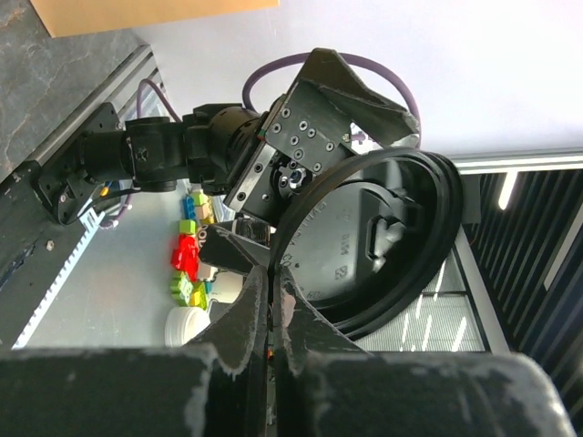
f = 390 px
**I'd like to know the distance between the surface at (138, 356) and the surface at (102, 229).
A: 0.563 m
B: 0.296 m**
A: 0.563 m

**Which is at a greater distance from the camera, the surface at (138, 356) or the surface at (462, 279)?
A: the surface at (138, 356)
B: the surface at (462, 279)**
B: the surface at (462, 279)

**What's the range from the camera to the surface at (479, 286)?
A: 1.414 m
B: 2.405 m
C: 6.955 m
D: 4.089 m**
D: 4.089 m

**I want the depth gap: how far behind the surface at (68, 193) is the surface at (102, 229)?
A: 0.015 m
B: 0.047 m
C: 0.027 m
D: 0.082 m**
D: 0.082 m

